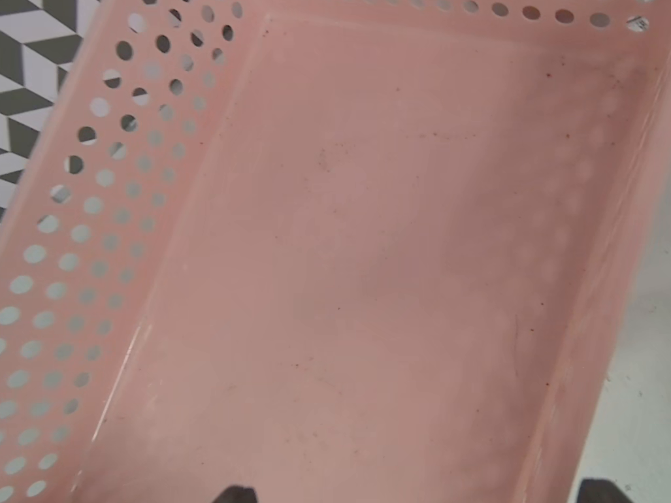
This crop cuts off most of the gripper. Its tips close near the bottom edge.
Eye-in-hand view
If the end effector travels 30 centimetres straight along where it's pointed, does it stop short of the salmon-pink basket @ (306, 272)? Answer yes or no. No
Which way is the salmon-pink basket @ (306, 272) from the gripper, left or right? Left
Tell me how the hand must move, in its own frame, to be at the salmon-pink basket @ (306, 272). Left by 4.8 centimetres, then down by 2.8 centimetres, then forward by 14.1 centimetres
